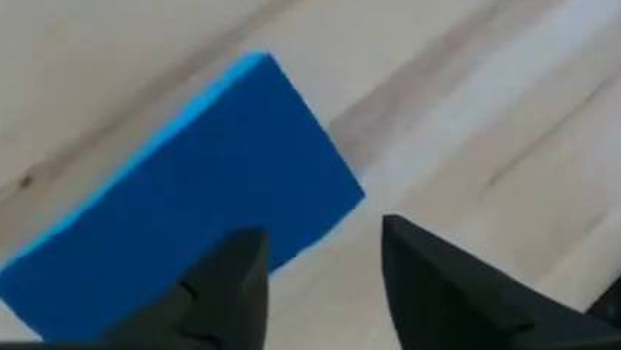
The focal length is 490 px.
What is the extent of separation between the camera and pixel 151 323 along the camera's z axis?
0.201ft

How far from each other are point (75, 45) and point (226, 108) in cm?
4.5

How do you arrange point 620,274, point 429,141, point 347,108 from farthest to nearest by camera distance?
point 620,274 > point 429,141 > point 347,108

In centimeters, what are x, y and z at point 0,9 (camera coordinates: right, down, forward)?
(-8.0, -4.3, 11.6)

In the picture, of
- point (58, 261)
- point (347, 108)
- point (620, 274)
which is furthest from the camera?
point (620, 274)

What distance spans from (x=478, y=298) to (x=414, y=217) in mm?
132

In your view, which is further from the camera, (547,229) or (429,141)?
(547,229)

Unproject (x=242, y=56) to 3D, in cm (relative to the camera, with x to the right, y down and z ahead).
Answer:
(-2.2, -3.8, 15.0)

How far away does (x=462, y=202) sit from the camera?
0.211 metres

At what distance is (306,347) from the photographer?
0.191 m

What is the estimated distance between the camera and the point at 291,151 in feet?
0.478

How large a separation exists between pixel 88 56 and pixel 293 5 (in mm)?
65

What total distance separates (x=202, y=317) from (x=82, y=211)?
77 millimetres

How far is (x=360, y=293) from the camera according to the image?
19.7 cm

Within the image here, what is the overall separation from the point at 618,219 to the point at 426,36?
0.166m

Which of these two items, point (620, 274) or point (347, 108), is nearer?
point (347, 108)

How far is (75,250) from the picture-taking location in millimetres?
124

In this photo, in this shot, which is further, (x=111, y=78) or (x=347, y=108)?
(x=347, y=108)

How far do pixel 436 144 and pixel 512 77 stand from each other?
0.047 meters

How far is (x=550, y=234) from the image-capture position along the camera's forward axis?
0.801 feet

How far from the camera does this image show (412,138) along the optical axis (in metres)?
0.190

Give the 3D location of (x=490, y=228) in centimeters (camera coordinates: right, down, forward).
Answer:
(8.0, 2.3, 22.3)

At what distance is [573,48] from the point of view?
22.1cm
